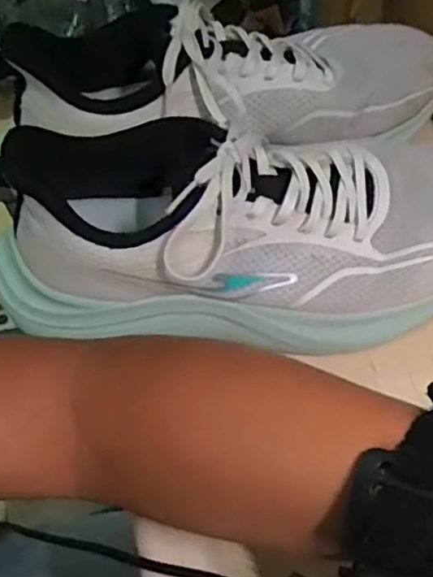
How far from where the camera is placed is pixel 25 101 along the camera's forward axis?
13.79 inches

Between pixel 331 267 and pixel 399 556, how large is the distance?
0.168 meters

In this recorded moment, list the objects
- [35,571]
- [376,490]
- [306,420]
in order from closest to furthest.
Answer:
[376,490]
[306,420]
[35,571]

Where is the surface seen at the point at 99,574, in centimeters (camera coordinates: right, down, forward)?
(-9.5, 23.4, 50.7)

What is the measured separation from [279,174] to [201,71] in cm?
6.9

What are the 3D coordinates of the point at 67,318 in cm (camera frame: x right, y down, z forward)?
(-7.9, 1.6, 33.7)

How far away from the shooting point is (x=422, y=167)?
0.355 m

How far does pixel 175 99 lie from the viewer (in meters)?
0.346

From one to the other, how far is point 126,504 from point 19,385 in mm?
74

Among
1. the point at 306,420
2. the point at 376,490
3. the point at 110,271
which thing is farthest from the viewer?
the point at 110,271

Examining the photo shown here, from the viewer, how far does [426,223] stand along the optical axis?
1.105ft

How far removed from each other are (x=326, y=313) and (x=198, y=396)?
0.116 meters

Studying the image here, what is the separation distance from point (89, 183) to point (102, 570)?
331 millimetres

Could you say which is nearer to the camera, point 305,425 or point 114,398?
point 305,425

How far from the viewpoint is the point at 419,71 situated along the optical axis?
0.396 metres

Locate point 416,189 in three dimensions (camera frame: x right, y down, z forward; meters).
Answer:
(0.110, -0.054, 0.349)

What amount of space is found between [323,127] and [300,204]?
0.274 feet

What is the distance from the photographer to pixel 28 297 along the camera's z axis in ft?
1.100

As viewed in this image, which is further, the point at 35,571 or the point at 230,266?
the point at 35,571

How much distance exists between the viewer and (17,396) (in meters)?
0.247

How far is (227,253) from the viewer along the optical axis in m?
0.314

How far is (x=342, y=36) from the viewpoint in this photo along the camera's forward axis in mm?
425

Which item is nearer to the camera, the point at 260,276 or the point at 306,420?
the point at 306,420
